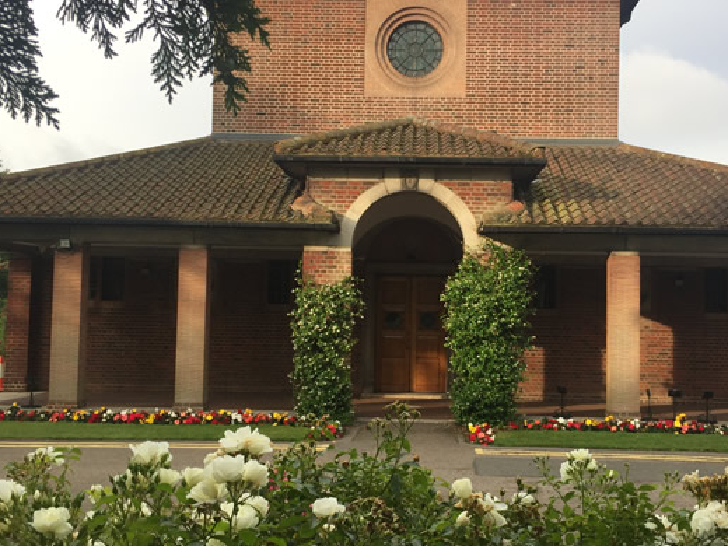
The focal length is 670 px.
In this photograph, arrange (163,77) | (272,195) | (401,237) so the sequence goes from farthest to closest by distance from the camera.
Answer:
1. (401,237)
2. (272,195)
3. (163,77)

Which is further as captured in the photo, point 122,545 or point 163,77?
point 163,77

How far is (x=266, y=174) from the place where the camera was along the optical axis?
15.5m

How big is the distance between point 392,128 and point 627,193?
5137mm

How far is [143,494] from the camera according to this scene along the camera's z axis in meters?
2.12

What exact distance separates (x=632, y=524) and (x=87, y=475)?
7.71 m

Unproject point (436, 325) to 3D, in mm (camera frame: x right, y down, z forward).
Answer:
(1823, 1322, 16737)

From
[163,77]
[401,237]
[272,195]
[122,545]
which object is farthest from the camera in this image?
[401,237]

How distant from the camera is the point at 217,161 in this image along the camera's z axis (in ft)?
53.5

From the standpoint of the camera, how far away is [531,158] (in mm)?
12508

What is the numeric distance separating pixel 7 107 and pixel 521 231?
9.67m

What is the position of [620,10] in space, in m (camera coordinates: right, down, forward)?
(6.96, -7.10, 17.90)

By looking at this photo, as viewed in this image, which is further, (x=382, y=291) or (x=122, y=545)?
(x=382, y=291)

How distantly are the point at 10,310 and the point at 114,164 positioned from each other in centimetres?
524

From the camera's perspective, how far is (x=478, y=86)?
17.7 m

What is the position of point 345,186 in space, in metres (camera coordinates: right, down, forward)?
(-0.35, -1.67, 13.06)

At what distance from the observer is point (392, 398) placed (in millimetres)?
16264

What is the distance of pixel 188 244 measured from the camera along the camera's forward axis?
13432mm

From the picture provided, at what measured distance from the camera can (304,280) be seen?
42.5ft

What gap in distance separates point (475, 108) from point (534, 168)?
537cm

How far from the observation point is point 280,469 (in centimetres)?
290

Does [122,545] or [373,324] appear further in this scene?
[373,324]

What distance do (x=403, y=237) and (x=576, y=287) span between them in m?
4.40
